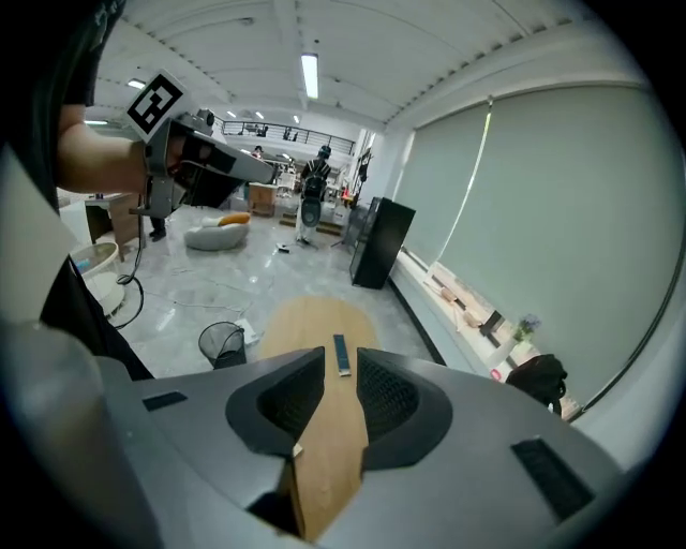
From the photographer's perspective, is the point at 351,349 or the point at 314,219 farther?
the point at 314,219

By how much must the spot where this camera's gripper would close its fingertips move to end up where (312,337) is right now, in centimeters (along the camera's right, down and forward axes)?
(-11.2, 21.8, 51.2)

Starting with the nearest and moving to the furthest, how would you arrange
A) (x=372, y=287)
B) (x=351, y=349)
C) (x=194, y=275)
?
(x=351, y=349), (x=194, y=275), (x=372, y=287)

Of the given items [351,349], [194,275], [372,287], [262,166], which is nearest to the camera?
[262,166]

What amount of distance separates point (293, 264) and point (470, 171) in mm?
2256

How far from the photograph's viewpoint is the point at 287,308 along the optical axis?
2.365 ft

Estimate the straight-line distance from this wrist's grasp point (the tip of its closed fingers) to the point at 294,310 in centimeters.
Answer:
66.8

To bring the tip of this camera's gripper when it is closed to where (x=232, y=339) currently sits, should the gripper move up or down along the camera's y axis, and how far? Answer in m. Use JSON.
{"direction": "down", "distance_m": 0.409}

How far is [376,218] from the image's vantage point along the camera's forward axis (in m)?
1.56

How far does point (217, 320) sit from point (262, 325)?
1.137 feet

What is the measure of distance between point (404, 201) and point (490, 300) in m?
2.05

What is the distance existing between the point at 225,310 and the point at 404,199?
2.82m

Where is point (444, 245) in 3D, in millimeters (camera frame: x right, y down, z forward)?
(1079, -265, 1533)

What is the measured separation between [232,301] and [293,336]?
935 millimetres

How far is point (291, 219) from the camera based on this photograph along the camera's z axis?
3523 mm

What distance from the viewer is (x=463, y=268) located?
4.130 ft

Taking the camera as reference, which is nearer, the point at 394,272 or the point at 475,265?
the point at 475,265

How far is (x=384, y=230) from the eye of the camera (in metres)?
1.60

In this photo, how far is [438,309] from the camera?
123.5 centimetres

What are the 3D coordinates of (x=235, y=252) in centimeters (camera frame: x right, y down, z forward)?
(-138.1, -22.7, 186.8)

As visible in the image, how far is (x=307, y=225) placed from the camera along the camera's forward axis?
2.52m

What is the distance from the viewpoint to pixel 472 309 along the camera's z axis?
1.16 metres

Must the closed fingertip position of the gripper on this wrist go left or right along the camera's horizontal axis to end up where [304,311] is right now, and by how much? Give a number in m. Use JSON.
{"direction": "left", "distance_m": 0.167}

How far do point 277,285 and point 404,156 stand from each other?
9.940 feet

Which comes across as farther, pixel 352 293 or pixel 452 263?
pixel 352 293

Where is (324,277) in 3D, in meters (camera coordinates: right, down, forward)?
(-0.214, 0.085, 1.928)

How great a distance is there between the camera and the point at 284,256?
2111mm
